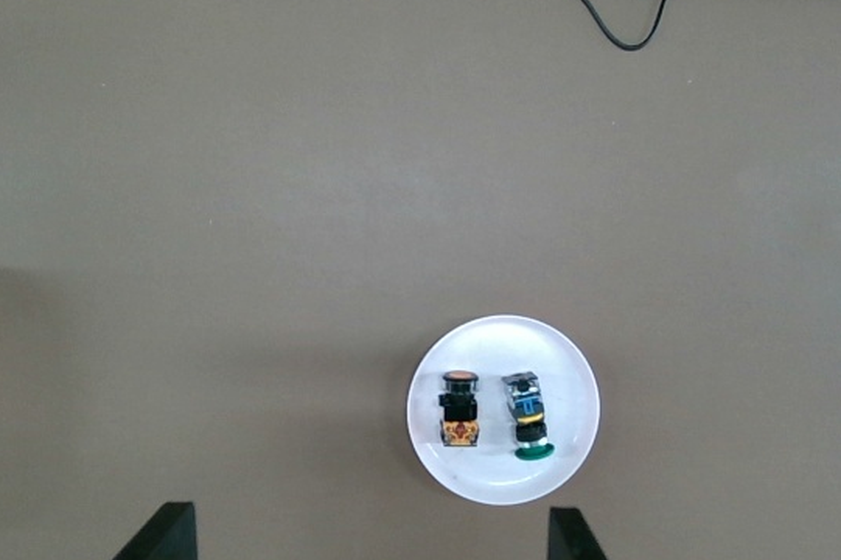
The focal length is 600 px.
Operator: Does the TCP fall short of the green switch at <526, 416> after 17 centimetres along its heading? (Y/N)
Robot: Y
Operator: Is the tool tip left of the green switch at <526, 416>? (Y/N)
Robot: Y
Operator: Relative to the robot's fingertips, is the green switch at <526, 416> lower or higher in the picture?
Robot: higher
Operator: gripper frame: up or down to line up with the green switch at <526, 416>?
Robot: down
